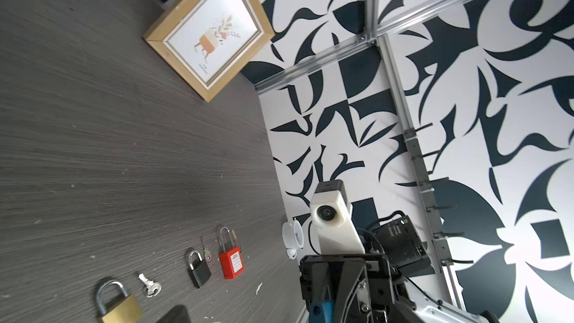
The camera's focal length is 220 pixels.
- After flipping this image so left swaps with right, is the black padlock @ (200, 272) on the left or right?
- right
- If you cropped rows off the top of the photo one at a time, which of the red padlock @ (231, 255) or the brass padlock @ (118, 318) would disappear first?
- the red padlock
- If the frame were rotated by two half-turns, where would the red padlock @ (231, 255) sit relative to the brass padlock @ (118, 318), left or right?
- right
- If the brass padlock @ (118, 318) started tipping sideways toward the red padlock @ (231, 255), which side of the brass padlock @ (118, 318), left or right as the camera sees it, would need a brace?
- right
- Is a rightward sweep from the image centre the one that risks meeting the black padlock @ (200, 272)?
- no
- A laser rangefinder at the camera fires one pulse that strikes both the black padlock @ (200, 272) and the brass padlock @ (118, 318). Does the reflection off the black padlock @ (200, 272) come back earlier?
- no
